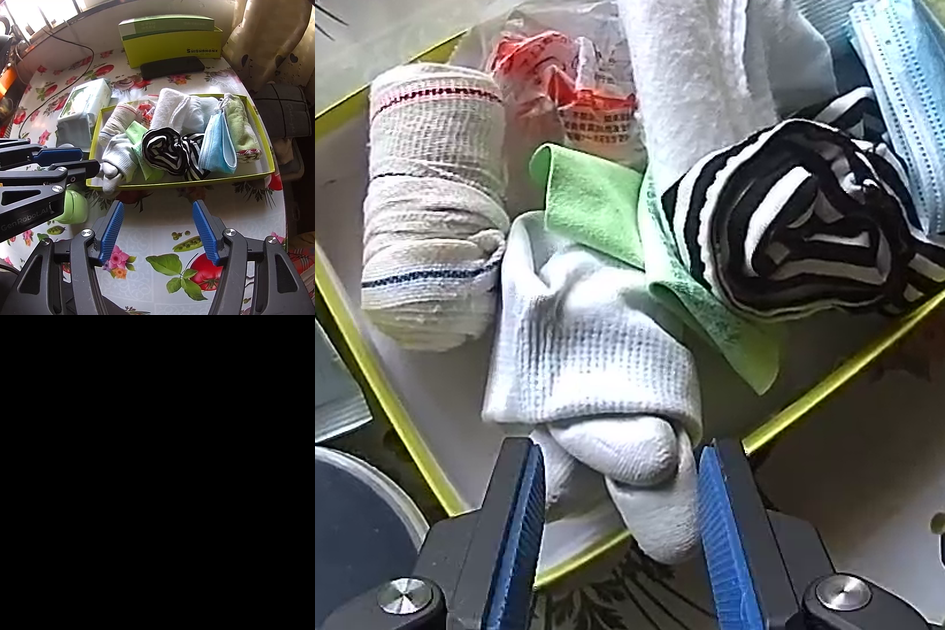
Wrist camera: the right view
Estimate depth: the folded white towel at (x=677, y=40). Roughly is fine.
19 cm
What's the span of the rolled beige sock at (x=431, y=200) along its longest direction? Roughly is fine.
8 cm
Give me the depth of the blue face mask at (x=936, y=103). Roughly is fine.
20 cm
